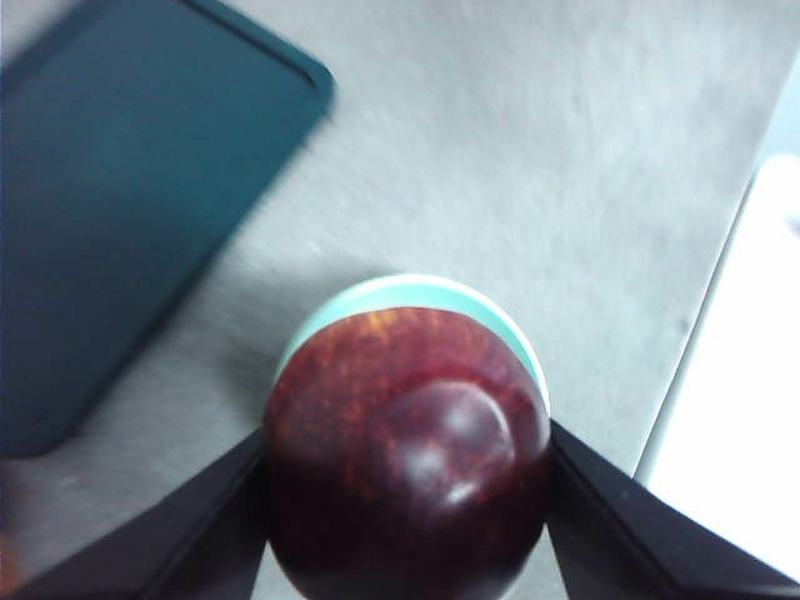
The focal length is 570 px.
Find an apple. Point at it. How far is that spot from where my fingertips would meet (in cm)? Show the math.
Where the fingertips would meet: at (413, 437), depth ≈ 12.3 cm
Apple: at (406, 424), depth ≈ 8.9 cm
Ahead = object depth − fingertip depth = 8.9 − 12.3 = -3.4 cm
Right of the fingertips ≈ -0.1 cm
Down from the fingertips ≈ -1.0 cm
Distance = √(ahead² + right² + down²) = √((-3.4)² + (-0.1)² + (-1.0)²) = 3.5 cm
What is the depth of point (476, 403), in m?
0.092
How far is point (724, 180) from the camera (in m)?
0.382
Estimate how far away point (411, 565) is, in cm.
8.7
